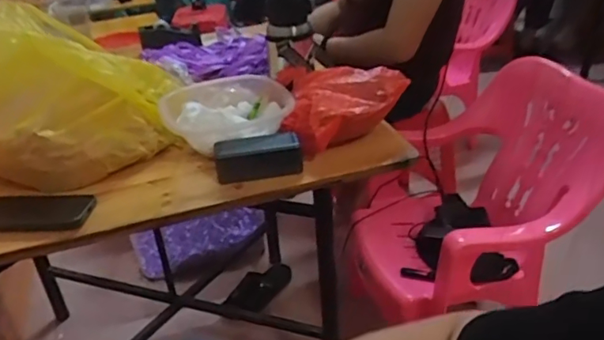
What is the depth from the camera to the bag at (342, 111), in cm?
89.0
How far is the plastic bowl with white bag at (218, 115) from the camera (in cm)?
93.5
